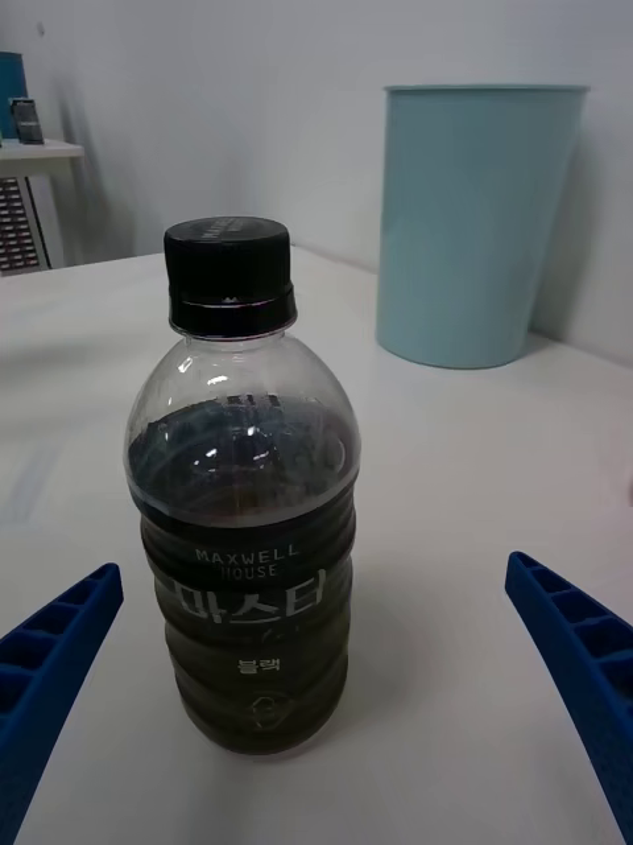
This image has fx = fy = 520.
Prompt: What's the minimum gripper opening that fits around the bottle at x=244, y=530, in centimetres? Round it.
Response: 6 cm

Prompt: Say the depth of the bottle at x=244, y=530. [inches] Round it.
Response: 5 in

